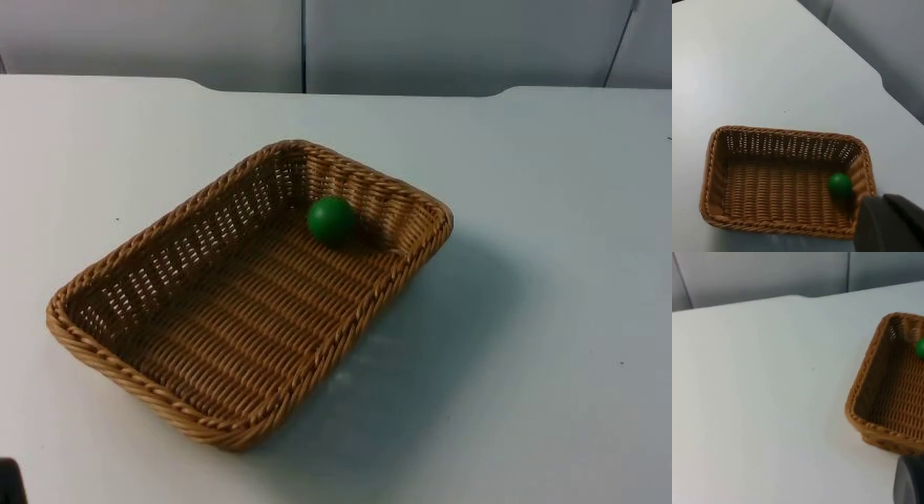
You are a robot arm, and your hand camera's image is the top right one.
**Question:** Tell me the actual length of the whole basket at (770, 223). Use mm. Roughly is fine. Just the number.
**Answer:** 291

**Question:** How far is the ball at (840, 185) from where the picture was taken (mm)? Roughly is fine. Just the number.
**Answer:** 622

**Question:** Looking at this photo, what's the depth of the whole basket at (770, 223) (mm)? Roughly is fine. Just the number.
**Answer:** 550

